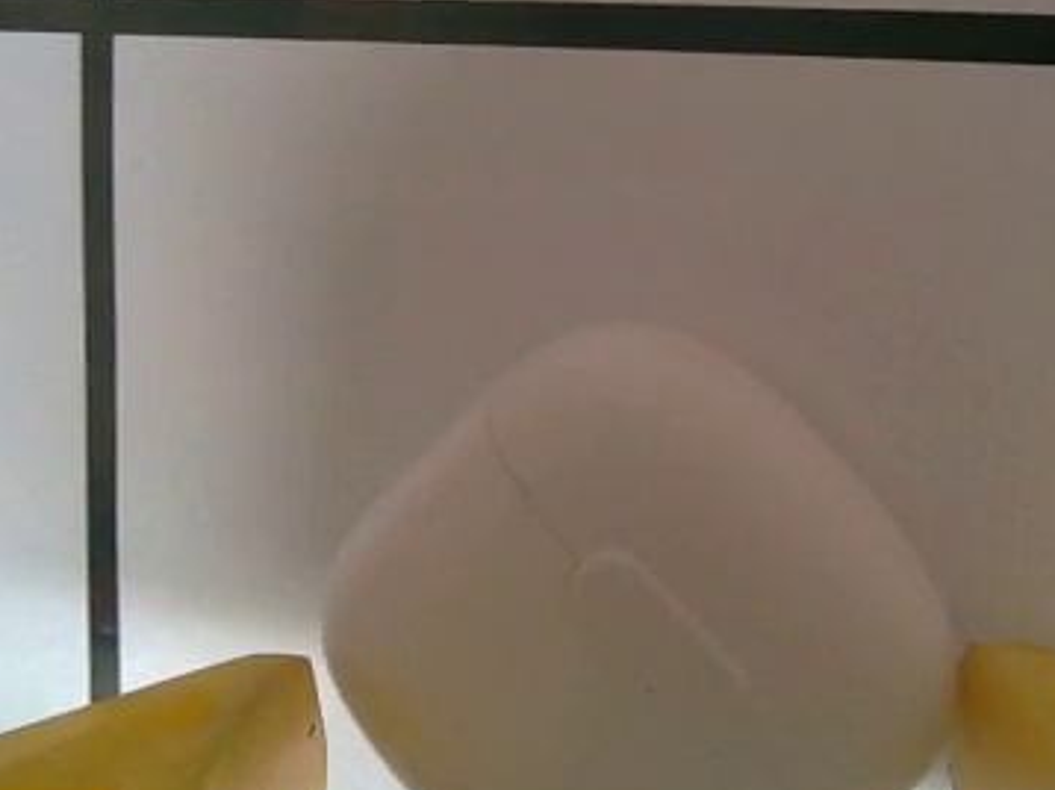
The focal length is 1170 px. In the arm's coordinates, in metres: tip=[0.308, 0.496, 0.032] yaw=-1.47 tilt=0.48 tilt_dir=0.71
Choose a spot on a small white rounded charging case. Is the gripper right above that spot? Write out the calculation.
Small white rounded charging case: pixel (646, 649)
Spot straight below the gripper: (635, 710)
Error right in the image ~ 0.001 m
Error up in the image ~ 0.005 m
Image right, in the arm's axes = (cos(yaw), sin(yaw)) = (cos(-1.47), sin(-1.47)) = (0.101, -0.995)
Image up, in the arm's axes = (-sin(yaw), cos(yaw)) = (0.995, 0.101)
Move = error right * image right + error up * image up = 0.001 * (0.101, -0.995) + 0.005 * (0.995, 0.101) = (0.005, 0.000) m
Target = tip + move = (0.308, 0.496) + (0.005, 0.000) = (0.313, 0.496) m
Length of the move = sqrt(0.005**2 + 0.000**2) = 0.005 m
Lined up (within 0.02 m)? 0.005 < 0.02, so yes
